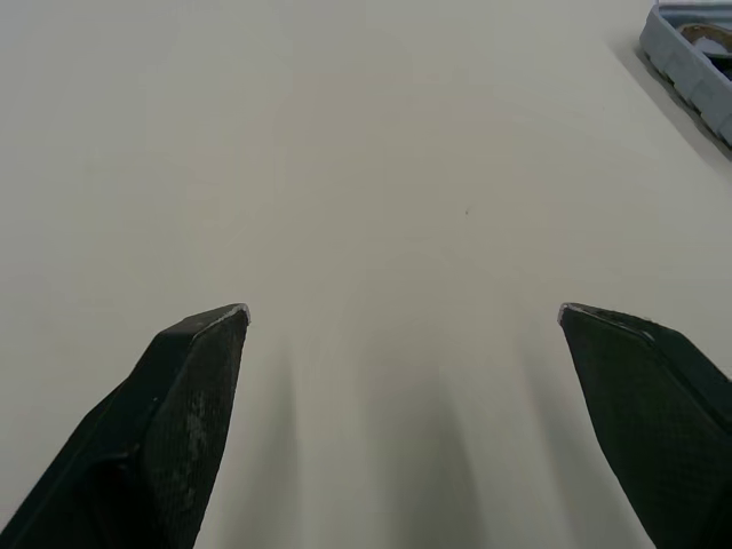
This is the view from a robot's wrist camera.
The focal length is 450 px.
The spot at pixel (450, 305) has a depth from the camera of 14.9 cm.
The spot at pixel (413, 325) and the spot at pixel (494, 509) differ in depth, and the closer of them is the spot at pixel (494, 509).
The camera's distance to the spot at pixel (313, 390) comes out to 13.1 cm.
